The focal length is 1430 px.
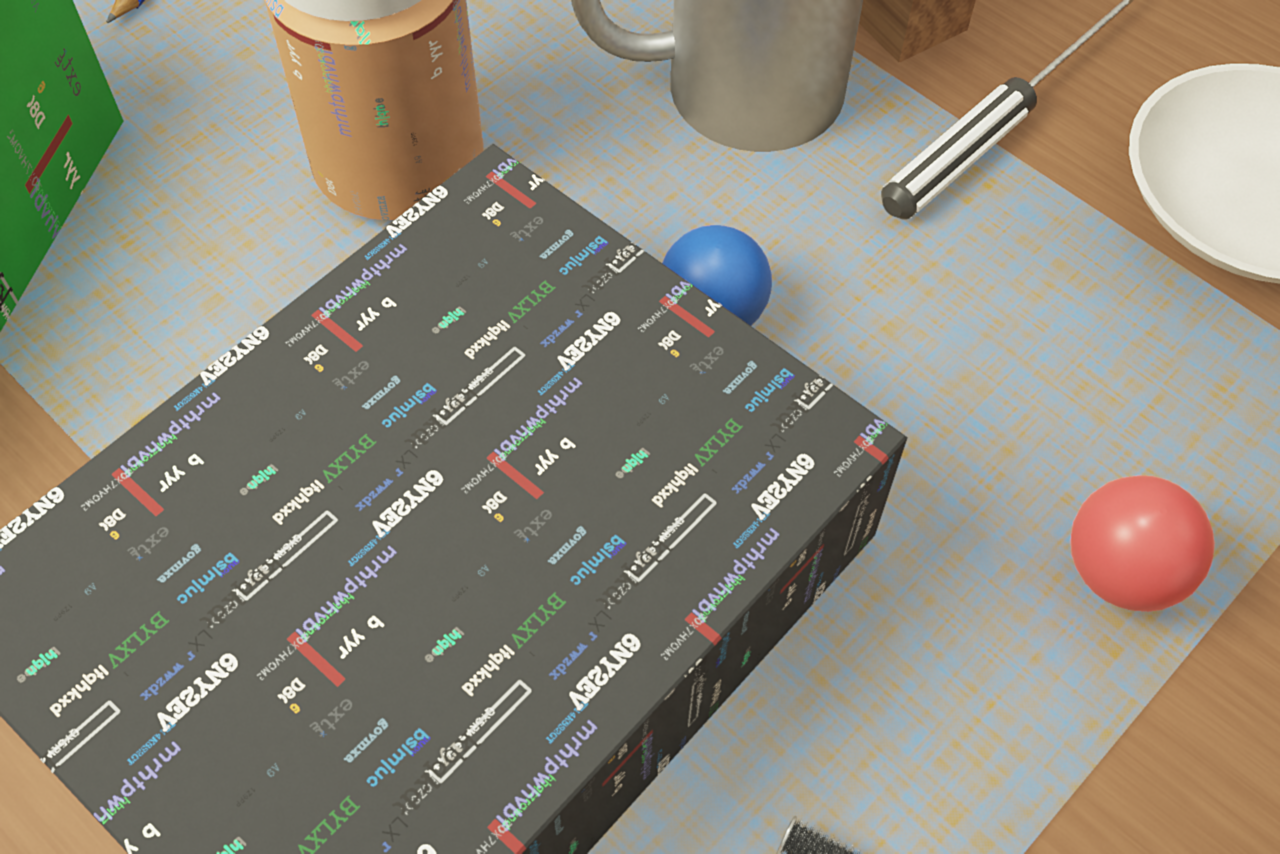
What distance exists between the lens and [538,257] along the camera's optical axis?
0.421m

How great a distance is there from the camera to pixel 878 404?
467mm

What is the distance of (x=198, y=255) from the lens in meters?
0.496

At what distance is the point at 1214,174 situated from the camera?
516 mm

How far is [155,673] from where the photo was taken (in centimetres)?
35.2

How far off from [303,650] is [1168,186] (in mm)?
344

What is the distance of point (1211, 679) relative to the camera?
0.420 meters

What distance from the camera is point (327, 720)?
34.6 centimetres

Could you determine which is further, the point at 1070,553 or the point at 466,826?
the point at 1070,553

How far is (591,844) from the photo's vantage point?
386 millimetres

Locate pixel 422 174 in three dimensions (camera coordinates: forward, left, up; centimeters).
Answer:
(48.2, 7.3, 8.5)

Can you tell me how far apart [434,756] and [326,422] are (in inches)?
3.96

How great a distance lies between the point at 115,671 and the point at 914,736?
217mm

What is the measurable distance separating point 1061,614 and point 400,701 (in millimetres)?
202

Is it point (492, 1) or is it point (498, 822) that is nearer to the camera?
point (498, 822)

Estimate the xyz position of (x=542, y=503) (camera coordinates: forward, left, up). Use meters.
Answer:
(0.378, 0.026, -0.020)

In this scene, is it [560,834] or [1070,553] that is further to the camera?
[1070,553]
